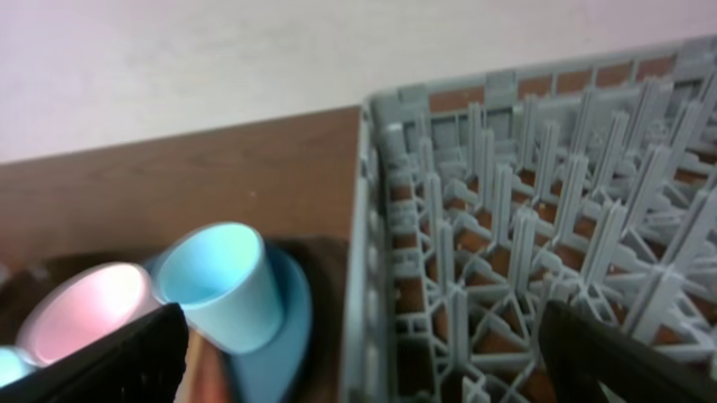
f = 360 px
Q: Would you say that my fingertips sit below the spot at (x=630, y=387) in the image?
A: No.
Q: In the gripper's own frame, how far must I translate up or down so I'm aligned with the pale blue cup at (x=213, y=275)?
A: Down: 0.104 m.
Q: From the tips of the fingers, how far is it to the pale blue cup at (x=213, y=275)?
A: 0.227 m.
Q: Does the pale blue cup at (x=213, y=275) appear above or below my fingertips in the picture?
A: Above.
